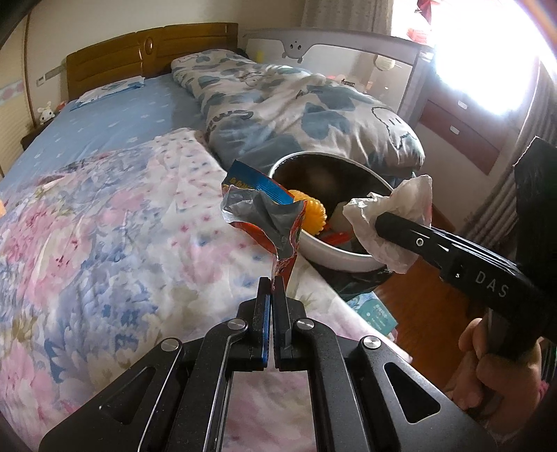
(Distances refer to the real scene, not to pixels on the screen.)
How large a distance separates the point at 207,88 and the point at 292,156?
673 mm

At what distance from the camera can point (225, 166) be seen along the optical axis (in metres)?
0.351

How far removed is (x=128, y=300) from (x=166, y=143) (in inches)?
11.90

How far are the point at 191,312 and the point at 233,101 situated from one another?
1.575ft

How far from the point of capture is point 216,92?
0.613 meters

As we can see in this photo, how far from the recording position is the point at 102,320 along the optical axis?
13.5cm

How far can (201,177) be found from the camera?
0.279 meters

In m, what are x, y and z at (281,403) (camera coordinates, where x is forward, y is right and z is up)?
(0.115, 0.009, -0.124)

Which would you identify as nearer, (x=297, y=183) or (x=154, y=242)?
(x=154, y=242)

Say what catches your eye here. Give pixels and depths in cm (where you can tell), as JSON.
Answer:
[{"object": "crib rail", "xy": [332, 42]}, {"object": "bin", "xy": [334, 257], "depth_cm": 19.7}, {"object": "floral sheet", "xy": [104, 226], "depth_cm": 20.5}, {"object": "folded blue-and-white quilt", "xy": [299, 104], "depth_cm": 43.6}]

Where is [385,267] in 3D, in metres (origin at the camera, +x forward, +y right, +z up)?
(0.218, 0.135, -0.045)

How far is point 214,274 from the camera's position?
0.183 meters

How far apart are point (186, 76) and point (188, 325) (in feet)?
4.627

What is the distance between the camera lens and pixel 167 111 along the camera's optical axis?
722 millimetres

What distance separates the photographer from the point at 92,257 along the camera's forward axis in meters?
0.176

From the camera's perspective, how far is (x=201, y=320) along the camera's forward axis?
153 mm

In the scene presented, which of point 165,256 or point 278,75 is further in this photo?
point 278,75

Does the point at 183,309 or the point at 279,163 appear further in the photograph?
the point at 279,163
